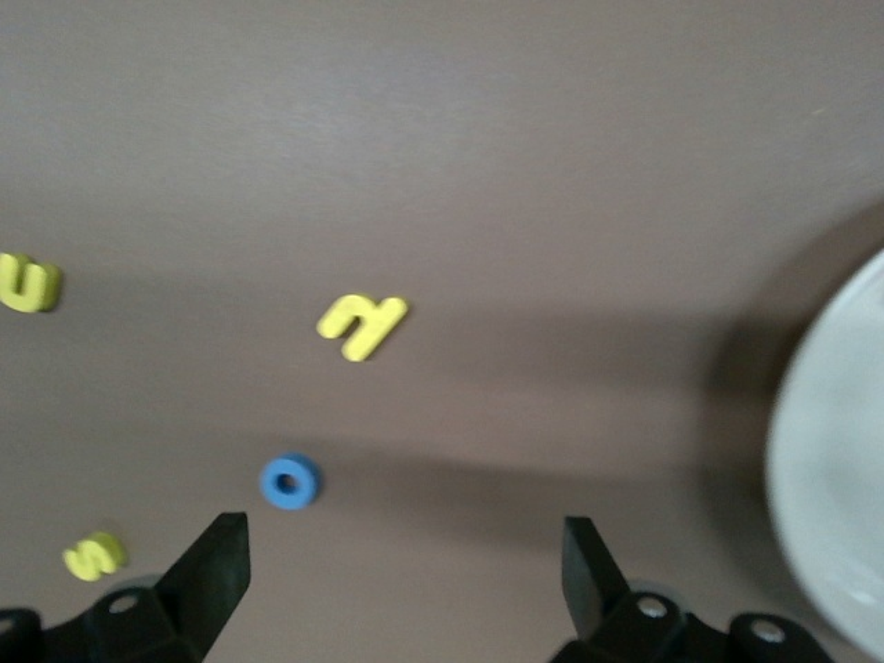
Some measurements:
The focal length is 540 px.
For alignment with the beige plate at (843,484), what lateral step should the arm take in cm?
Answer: 16.6 cm right
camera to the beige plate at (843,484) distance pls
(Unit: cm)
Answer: 20.7 cm
